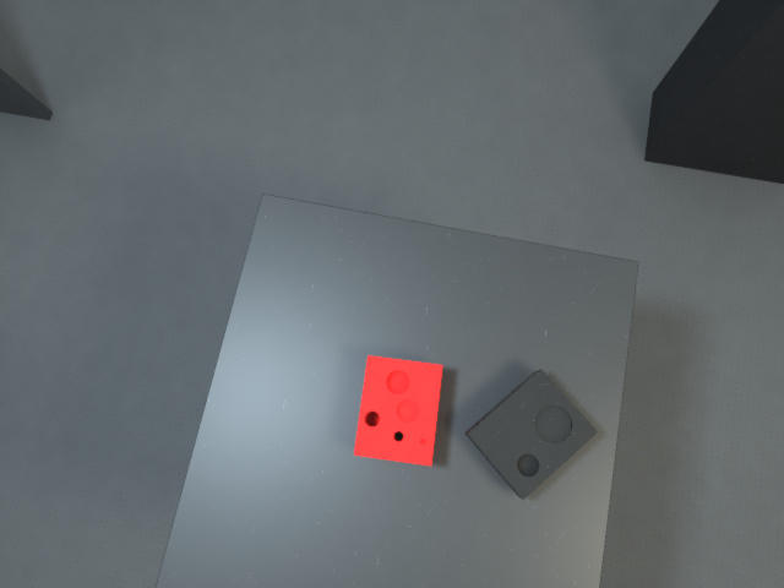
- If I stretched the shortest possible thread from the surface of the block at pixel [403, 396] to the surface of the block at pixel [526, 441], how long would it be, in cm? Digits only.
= 4.7
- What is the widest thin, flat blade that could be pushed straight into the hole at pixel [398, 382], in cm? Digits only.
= 3.6
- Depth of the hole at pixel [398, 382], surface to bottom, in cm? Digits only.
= 1.1
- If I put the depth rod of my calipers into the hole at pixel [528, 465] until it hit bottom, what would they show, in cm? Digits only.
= 1.4
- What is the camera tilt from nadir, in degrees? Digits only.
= 13
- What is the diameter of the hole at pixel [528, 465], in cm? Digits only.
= 3.2
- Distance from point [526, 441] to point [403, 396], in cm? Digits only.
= 19.0
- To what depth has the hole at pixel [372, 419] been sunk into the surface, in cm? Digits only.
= 4.0
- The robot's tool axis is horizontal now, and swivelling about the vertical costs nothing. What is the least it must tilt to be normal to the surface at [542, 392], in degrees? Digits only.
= 90
